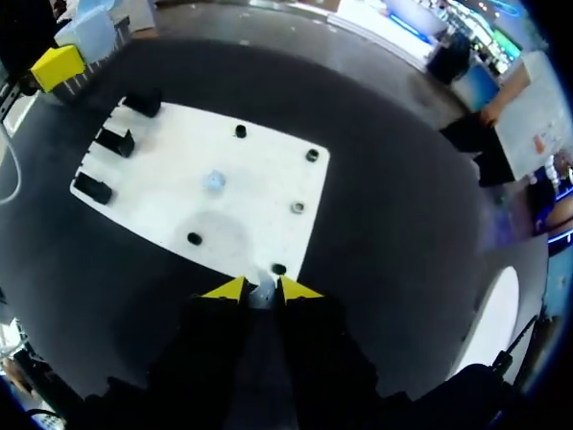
> What's the distance from my viewpoint to pixel x=246, y=139 (mm)?
203 mm
> What's the distance from my viewpoint to pixel x=340, y=283 (mm)?
196 mm
> What's the distance from my viewpoint to pixel x=324, y=164 (mm)?
216 mm
> What's the distance from my viewpoint to pixel x=272, y=129 (mm)?
219 mm
> What's the distance from my viewpoint to pixel x=121, y=121 (mm)?
180 mm
> What's the distance from my viewpoint to pixel x=151, y=232 (mm)?
167 mm
> Length of the straight line joining pixel x=119, y=239 and pixel x=246, y=139 (mm)?
176 mm
> From pixel x=340, y=283, how far is pixel x=121, y=121 (mm)?
333 mm
